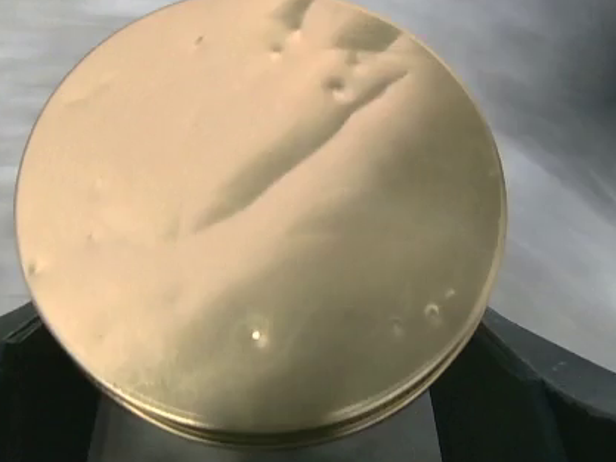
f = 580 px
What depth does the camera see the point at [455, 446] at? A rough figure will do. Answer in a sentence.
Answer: It's roughly 5 inches from the lens.
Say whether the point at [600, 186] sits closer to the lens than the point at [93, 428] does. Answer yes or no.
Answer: no
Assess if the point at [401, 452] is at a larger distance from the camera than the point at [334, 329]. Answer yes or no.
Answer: yes
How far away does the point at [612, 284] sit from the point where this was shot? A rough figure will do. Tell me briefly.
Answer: Somewhere near 7 inches.
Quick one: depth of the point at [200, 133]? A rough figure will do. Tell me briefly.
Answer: Looks like 4 inches.
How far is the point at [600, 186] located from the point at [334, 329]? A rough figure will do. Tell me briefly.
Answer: Looks like 6 inches.
